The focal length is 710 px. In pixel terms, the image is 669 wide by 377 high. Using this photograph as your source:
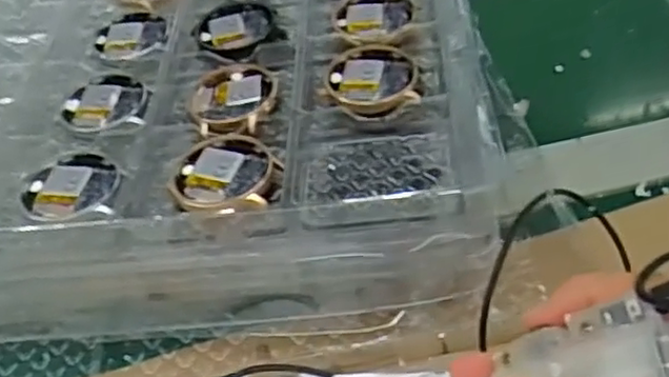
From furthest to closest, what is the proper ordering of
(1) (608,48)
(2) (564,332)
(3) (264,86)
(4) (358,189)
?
(1) (608,48) → (3) (264,86) → (4) (358,189) → (2) (564,332)

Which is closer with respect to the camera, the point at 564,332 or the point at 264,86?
the point at 564,332

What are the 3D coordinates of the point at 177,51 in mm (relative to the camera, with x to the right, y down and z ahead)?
(-83, -73, 376)

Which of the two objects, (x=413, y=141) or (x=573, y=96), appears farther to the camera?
(x=573, y=96)

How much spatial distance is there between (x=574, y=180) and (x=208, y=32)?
0.212 metres

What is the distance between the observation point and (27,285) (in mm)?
324

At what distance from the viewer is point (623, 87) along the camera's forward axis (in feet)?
1.389

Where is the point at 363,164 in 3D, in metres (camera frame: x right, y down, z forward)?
(0.013, -0.010, 0.310)

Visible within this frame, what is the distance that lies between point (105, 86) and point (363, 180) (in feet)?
0.491

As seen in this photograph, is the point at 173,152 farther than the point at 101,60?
No

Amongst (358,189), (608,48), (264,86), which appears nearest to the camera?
(358,189)

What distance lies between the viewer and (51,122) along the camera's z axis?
0.348 meters

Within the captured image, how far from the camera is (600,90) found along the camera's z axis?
42.4cm

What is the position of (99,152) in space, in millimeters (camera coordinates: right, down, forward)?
(-108, -17, 327)

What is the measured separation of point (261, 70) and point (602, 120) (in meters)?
0.195

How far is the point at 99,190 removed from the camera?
1.016 feet

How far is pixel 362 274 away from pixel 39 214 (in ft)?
0.461

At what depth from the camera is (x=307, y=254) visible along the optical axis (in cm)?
29.6

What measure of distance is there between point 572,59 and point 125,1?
0.910 feet

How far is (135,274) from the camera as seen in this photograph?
30.5 cm

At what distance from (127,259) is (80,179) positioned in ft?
0.154

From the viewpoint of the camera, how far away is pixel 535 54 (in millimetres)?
454

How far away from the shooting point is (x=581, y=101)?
418 mm
